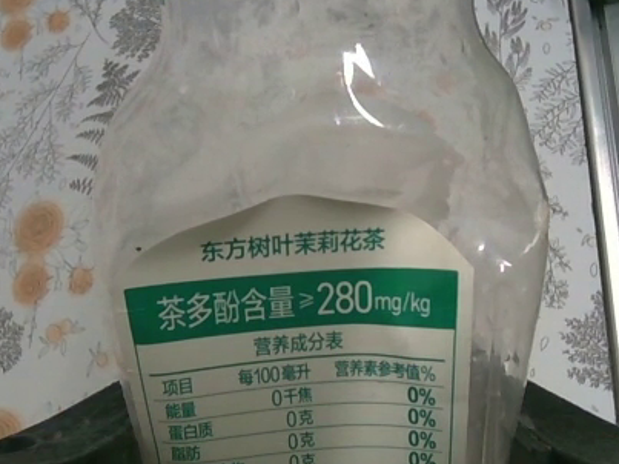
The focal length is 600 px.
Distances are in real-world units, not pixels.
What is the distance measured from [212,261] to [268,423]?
0.072 feet

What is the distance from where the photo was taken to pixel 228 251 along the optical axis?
2.67 inches

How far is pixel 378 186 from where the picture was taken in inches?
2.62

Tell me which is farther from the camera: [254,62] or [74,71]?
[74,71]

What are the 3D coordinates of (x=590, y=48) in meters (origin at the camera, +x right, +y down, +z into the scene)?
(0.178, -0.116, 0.378)

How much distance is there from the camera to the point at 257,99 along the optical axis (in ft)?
0.217

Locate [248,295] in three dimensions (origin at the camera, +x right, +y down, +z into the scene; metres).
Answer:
(-0.007, 0.007, 0.070)

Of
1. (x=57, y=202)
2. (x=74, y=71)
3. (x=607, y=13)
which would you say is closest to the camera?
(x=607, y=13)

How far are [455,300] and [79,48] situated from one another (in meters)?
0.478

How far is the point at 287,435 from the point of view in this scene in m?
0.075

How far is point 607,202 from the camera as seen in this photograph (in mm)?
346

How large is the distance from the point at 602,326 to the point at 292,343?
306mm

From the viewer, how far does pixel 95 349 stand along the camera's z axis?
0.394 m

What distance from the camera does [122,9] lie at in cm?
48.0

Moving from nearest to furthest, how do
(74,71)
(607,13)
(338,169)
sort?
(338,169)
(607,13)
(74,71)

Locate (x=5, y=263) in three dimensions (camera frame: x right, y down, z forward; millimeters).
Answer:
(-217, 23, 432)

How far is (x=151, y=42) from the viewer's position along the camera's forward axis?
1.517 feet

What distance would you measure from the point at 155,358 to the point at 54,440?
1.7cm

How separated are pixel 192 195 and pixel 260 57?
0.055 ft

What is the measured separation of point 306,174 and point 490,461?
0.045m

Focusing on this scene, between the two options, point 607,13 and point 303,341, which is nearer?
point 303,341

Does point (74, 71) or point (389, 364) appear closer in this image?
point (389, 364)

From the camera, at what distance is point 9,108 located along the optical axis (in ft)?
1.563
